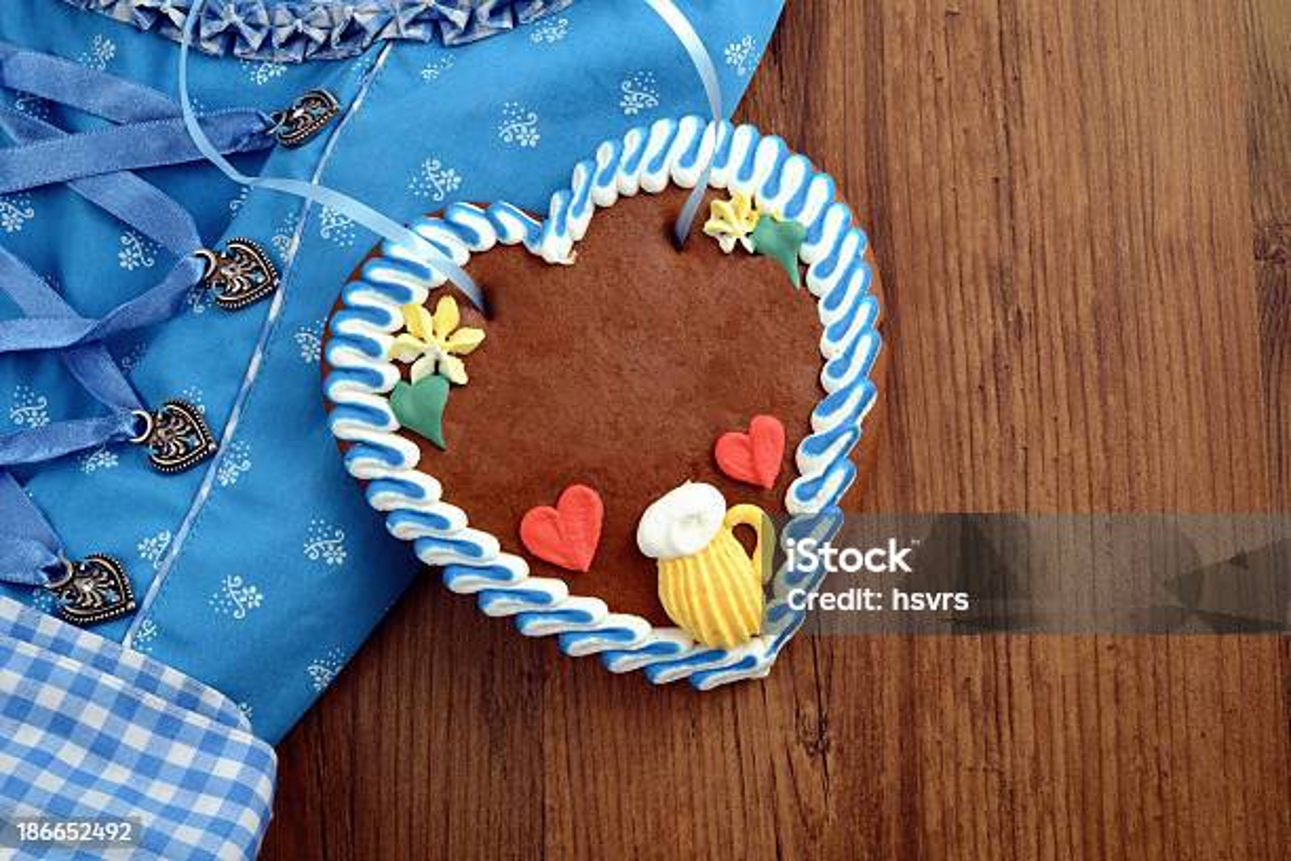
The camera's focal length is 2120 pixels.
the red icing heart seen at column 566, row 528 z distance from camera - 0.578 metres
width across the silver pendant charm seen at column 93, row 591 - 0.019 metres
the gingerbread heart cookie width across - 0.150 metres
